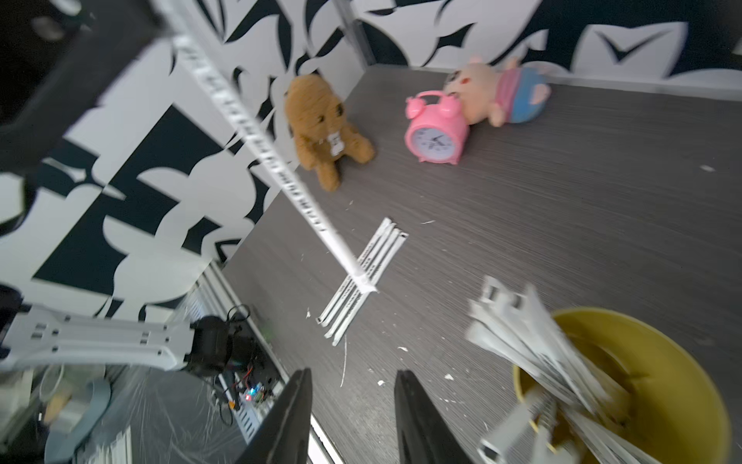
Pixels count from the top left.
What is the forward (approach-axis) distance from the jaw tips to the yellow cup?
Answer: around 102 millimetres
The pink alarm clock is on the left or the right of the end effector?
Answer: right
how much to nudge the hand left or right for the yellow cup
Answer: 234 millimetres to the right
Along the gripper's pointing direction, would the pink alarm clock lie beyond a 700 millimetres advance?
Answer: no
